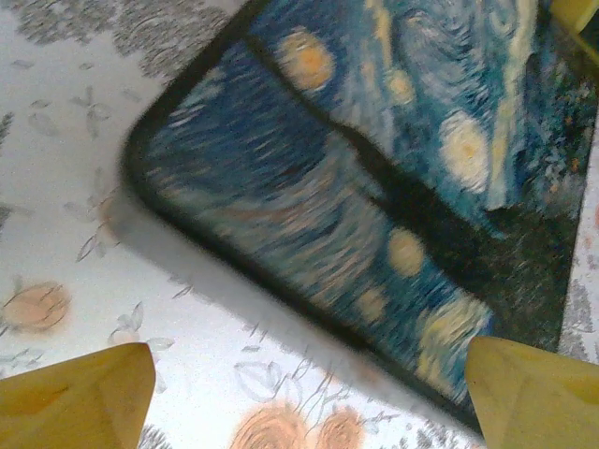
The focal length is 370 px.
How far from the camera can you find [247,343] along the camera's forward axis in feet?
0.562

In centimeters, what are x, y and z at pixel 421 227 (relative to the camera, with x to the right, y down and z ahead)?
(3.9, 0.1, 11.8)

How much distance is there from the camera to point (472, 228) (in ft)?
0.433

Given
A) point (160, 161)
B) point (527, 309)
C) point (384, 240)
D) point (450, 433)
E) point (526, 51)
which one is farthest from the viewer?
point (450, 433)

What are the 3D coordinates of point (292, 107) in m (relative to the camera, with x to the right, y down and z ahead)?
(-0.003, -0.031, 0.097)

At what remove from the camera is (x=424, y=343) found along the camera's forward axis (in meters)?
0.112

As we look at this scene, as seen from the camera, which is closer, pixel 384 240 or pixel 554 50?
pixel 384 240

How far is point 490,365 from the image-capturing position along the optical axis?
8.1cm

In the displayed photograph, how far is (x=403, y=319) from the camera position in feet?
0.357

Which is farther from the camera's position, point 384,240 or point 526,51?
point 526,51

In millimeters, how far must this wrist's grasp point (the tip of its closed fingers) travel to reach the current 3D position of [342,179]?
49

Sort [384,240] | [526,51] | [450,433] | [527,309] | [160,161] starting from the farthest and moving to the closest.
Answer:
[450,433] → [526,51] → [527,309] → [384,240] → [160,161]

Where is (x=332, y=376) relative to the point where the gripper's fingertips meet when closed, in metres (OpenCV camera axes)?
(0.014, 0.047, 0.100)

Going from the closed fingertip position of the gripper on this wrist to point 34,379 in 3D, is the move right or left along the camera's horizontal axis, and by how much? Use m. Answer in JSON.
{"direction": "left", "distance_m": 0.056}

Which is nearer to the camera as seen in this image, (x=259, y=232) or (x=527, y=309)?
(x=259, y=232)

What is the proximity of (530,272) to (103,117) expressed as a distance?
0.620 feet

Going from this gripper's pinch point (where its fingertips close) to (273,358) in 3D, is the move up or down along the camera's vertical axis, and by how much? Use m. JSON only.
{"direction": "down", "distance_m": 0.031}

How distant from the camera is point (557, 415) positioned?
61 millimetres

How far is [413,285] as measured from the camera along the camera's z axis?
0.113 m

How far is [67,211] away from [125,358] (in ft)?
0.280

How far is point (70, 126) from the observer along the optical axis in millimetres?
144

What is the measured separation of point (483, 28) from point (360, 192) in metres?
0.110

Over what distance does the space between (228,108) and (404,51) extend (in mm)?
72

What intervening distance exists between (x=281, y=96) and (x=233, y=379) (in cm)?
12.8

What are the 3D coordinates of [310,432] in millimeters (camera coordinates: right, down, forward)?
(4, 105, 182)

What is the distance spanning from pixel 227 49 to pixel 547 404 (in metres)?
0.100

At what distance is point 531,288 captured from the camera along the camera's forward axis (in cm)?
14.9
